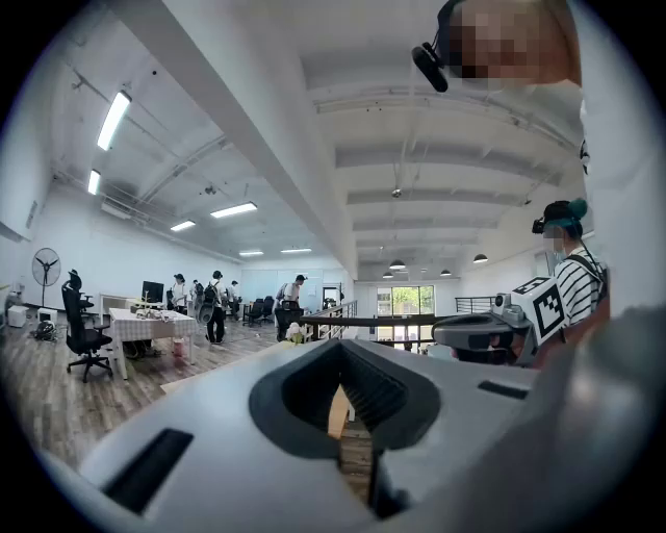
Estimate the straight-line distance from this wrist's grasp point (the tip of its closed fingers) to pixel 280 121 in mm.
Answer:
1410

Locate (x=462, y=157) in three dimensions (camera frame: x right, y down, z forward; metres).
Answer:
(2.297, -1.925, 2.041)

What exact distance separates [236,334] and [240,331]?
0.389 metres

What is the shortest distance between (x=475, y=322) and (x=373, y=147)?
9.776 feet

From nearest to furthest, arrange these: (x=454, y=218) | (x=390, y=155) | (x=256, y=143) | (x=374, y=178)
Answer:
(x=256, y=143), (x=390, y=155), (x=374, y=178), (x=454, y=218)

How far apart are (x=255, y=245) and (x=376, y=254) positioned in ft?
16.505

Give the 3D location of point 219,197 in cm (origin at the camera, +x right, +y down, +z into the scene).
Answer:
(-304.1, -176.8, 341.1)

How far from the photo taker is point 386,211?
442.2 centimetres

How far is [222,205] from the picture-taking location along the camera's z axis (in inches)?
149.02

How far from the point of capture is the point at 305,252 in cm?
596.2

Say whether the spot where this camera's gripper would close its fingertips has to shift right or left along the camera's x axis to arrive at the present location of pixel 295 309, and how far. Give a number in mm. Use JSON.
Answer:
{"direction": "left", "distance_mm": 670}

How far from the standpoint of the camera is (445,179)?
2835 mm

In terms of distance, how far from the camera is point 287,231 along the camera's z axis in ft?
19.188

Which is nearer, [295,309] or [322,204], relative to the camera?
[322,204]

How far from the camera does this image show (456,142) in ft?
6.004

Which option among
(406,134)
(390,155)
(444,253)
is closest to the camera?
(406,134)

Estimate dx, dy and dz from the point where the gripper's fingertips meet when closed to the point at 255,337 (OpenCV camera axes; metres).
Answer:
(-2.125, 1.909, 3.615)

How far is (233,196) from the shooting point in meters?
3.477

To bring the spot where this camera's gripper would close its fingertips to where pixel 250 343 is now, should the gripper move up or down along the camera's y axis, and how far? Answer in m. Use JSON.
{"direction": "down", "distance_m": 1.806}

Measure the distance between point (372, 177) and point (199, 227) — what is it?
232.00 inches

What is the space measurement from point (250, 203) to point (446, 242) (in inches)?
257.30

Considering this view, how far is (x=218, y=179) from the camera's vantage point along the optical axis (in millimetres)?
2800

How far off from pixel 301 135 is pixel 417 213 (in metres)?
4.291

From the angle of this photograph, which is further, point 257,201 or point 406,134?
point 257,201

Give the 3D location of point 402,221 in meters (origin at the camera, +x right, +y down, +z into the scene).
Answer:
(2.250, -1.448, 4.939)

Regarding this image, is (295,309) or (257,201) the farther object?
(257,201)

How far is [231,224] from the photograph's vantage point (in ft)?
16.160
